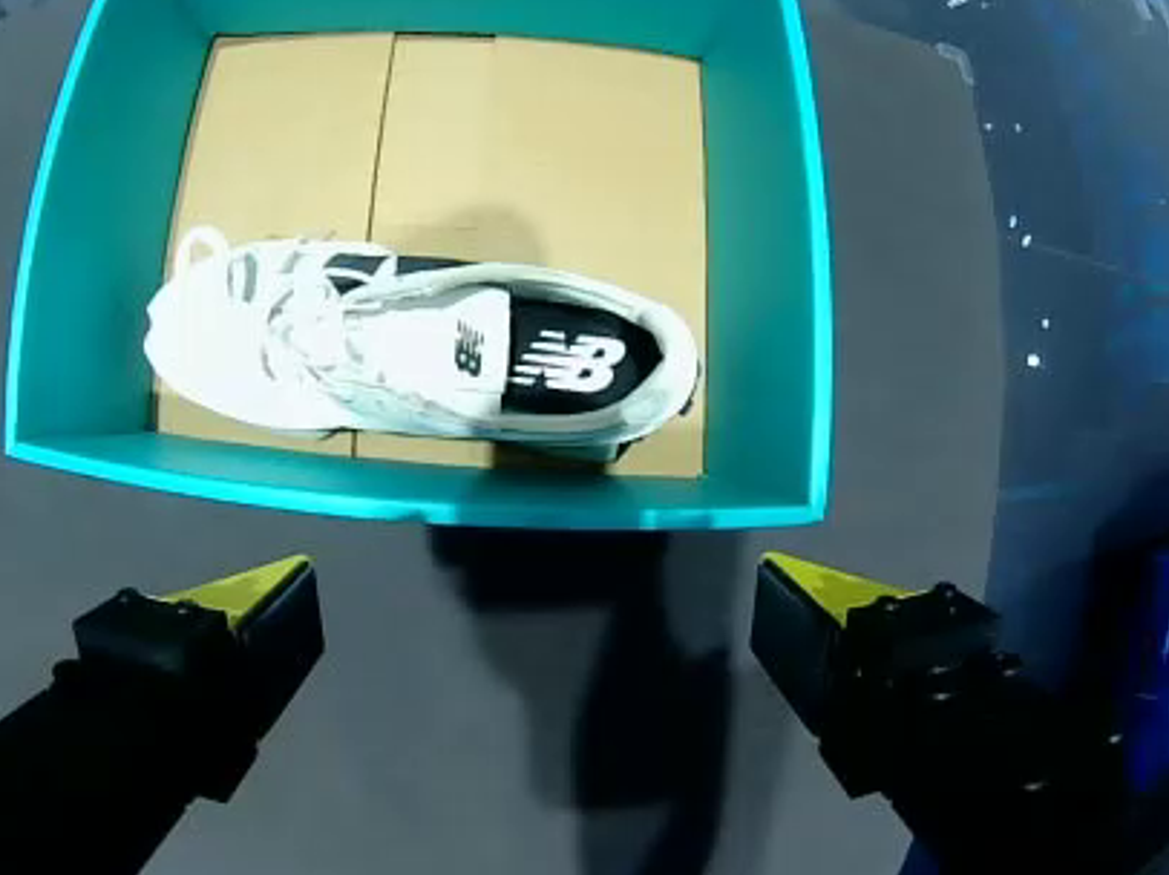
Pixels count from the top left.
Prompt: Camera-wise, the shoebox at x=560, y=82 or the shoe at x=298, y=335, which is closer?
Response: The shoe.

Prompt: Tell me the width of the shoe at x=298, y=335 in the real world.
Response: Approximately 77 mm.

